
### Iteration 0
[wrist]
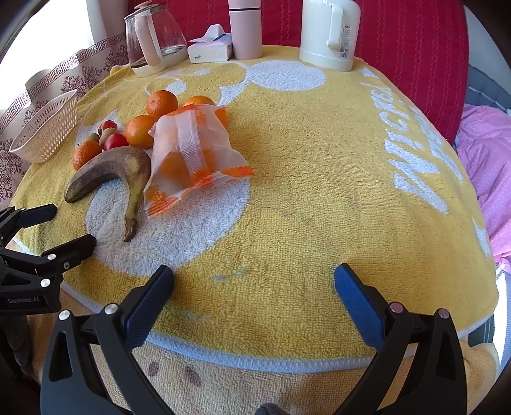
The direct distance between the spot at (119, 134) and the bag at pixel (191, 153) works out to five inches.

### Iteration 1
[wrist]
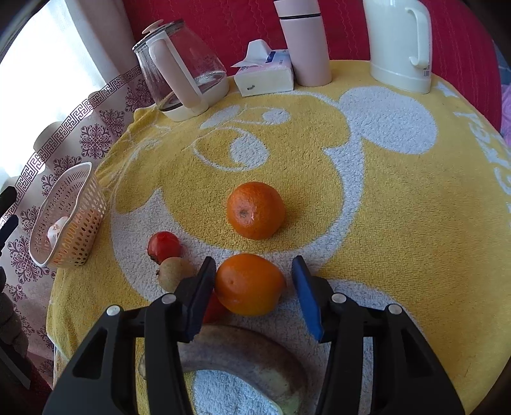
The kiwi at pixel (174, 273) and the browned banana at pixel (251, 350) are three inches apart.

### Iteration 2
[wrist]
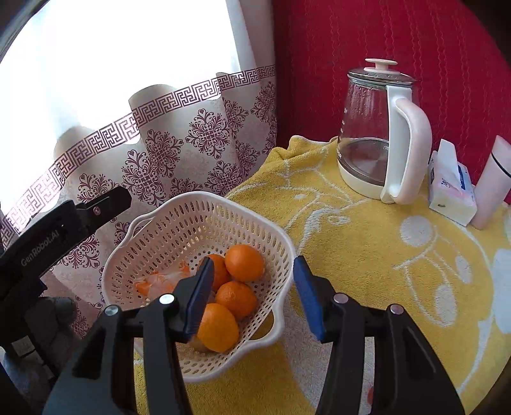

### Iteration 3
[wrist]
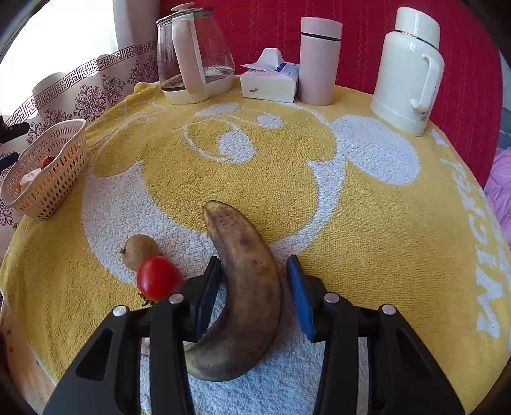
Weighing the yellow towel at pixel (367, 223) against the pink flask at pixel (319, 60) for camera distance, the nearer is the yellow towel.

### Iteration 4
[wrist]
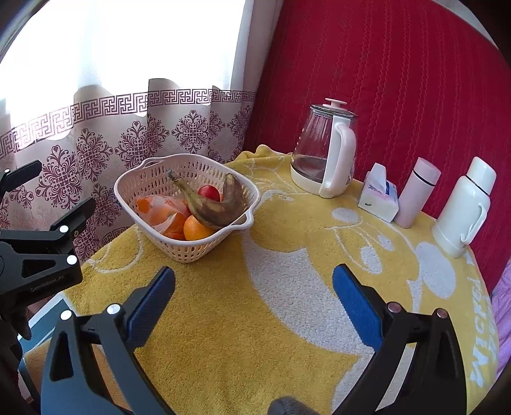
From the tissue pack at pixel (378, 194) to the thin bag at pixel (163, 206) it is sixteen inches.
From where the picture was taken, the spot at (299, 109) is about thirty-one inches away.
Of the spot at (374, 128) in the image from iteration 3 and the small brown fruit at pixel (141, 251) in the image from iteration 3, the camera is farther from the spot at (374, 128) in the image from iteration 3.
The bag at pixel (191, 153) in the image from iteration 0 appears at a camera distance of five inches.
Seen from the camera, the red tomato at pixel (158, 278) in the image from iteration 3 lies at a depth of four inches.
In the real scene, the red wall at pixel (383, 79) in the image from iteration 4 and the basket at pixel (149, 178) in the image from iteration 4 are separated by thirty-six inches, point to point.
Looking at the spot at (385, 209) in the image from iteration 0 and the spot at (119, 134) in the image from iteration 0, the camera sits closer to the spot at (385, 209) in the image from iteration 0.
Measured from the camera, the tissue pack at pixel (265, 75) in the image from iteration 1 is ten inches away.
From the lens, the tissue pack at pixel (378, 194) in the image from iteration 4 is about fourteen inches away.
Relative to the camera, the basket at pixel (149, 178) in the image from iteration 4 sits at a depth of ten inches.
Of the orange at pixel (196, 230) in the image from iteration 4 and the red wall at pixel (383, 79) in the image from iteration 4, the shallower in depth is the orange.
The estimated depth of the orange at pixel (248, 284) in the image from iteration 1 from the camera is four inches.
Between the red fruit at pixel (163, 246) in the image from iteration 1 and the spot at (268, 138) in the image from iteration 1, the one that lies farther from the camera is the spot at (268, 138) in the image from iteration 1.
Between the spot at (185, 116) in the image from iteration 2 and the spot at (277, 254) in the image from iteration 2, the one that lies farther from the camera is the spot at (185, 116) in the image from iteration 2.
